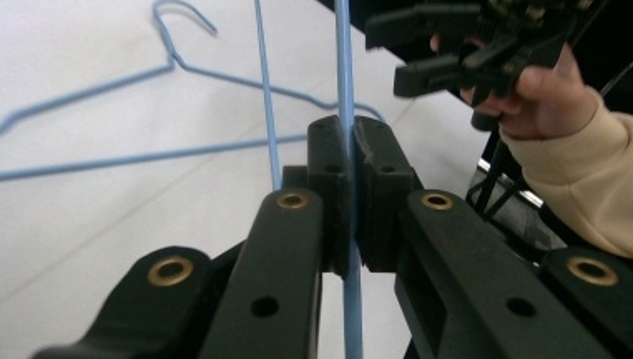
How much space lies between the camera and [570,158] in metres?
0.287

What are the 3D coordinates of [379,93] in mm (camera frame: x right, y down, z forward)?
(77, -104, 437)

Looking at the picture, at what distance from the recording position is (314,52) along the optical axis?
0.440m

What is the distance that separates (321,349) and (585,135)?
252 millimetres

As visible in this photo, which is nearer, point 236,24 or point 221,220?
point 221,220

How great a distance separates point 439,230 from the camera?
0.070 meters

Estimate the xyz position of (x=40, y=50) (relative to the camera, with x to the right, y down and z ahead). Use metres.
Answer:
(-0.219, -0.102, 0.286)

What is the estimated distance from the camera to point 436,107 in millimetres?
470

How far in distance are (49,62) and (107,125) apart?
0.248 feet

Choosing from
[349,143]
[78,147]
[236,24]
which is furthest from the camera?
[236,24]

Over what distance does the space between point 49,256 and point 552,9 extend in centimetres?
33.9

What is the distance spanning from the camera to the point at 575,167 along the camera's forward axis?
0.950 feet

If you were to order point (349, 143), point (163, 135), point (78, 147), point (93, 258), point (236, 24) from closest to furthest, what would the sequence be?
point (349, 143) → point (93, 258) → point (78, 147) → point (163, 135) → point (236, 24)

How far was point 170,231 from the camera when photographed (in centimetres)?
23.6

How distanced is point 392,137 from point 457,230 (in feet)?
0.137

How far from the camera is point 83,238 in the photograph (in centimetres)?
21.4

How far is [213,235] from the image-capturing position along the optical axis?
0.811 feet

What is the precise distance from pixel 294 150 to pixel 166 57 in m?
0.149

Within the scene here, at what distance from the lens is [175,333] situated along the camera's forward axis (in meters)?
0.050

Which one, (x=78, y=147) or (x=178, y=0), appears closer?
(x=78, y=147)

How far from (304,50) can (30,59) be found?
0.266 meters

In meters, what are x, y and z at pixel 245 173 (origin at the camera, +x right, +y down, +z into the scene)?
(-0.057, -0.005, 0.289)

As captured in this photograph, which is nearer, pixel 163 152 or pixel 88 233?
pixel 88 233
